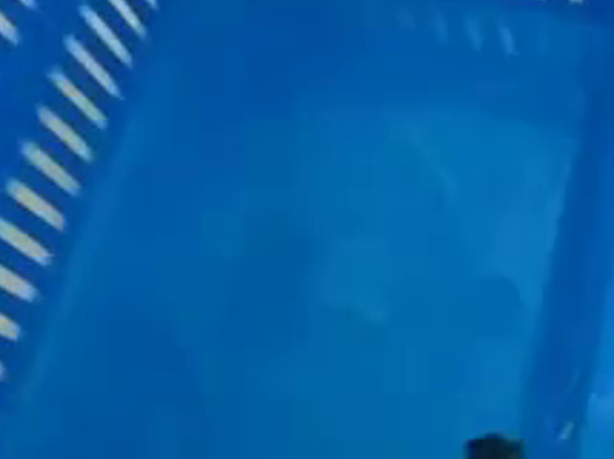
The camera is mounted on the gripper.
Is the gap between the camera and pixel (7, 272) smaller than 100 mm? no
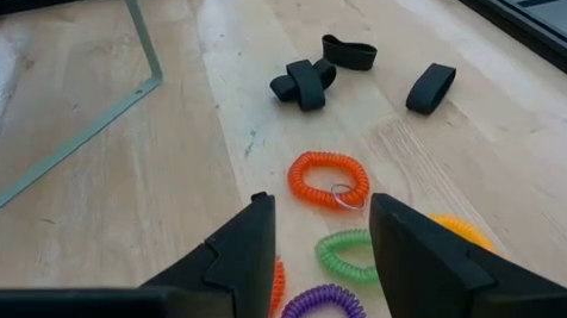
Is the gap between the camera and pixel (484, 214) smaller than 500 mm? yes
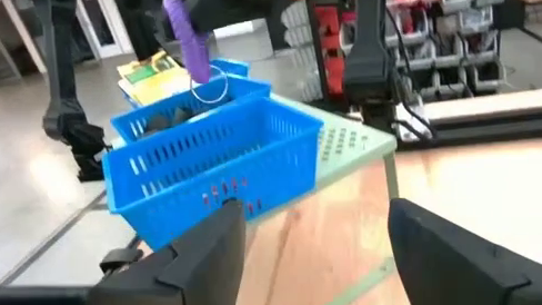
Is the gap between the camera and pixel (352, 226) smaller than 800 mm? yes
